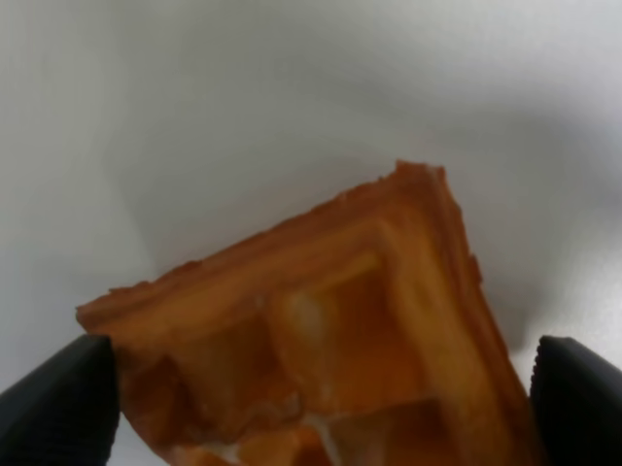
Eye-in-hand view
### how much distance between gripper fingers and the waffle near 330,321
0.024 m.

